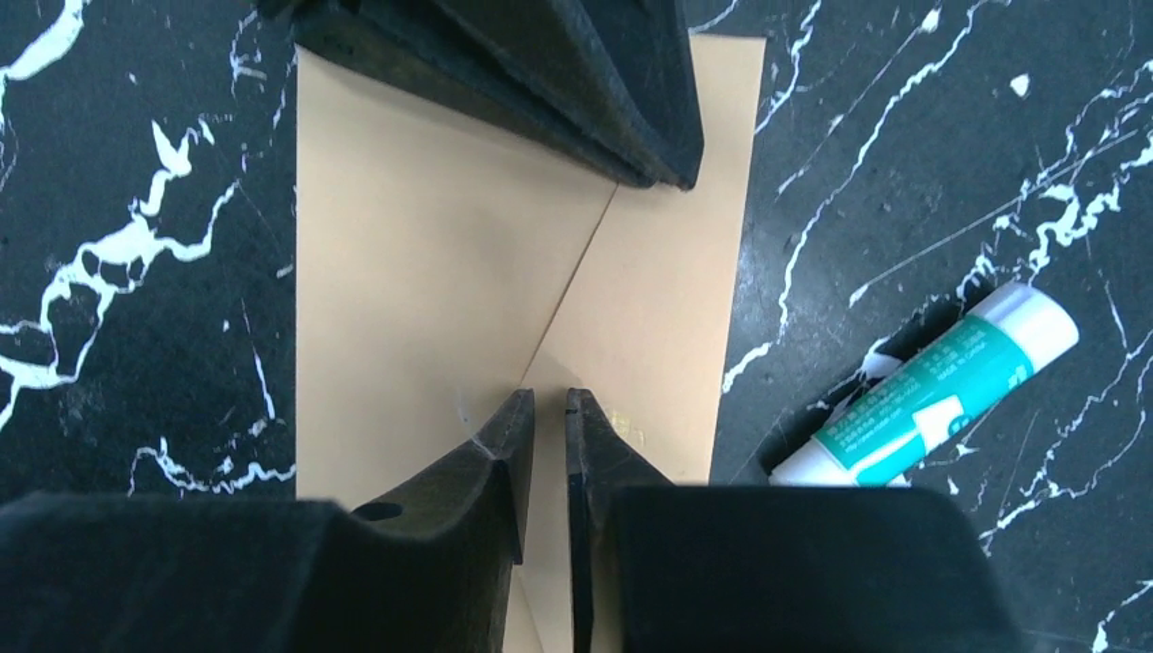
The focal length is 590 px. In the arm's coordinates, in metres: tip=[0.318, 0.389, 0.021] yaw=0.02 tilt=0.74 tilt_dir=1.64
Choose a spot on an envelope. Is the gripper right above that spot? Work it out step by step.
Envelope: pixel (502, 275)
Where the gripper would land: (547, 400)
Gap right in the picture ≈ -0.010 m
Gap up in the picture ≈ 0.032 m
Picture right, in the arm's axes = (cos(yaw), sin(yaw)) = (cos(0.02), sin(0.02)) = (1.000, 0.020)
Picture up, in the arm's axes = (-sin(yaw), cos(yaw)) = (-0.020, 1.000)
Move = gap right × picture right + gap up × picture up = -0.010 × (1.000, 0.020) + 0.032 × (-0.020, 1.000) = (-0.011, 0.032) m
New position = tip + move = (0.318, 0.389) + (-0.011, 0.032) = (0.307, 0.421) m
Distance to move = √((-0.011)² + 0.032²) = 0.034 m
Lined up (within 0.02 m)? 0.034 ≥ 0.02, so no
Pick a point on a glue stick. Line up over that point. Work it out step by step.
Glue stick: pixel (1014, 332)
Where the gripper would land: (547, 400)
Gap right in the picture ≈ 0.107 m
Gap up in the picture ≈ 0.019 m
Picture right, in the arm's axes = (cos(yaw), sin(yaw)) = (cos(0.02), sin(0.02)) = (1.000, 0.020)
Picture up, in the arm's axes = (-sin(yaw), cos(yaw)) = (-0.020, 1.000)
Move = gap right × picture right + gap up × picture up = 0.107 × (1.000, 0.020) + 0.019 × (-0.020, 1.000) = (0.107, 0.021) m
New position = tip + move = (0.318, 0.389) + (0.107, 0.021) = (0.425, 0.410) m
Distance to move = √(0.107² + 0.021²) = 0.109 m
Lined up before the move (within 0.02 m)? 0.109 ≥ 0.02, so no
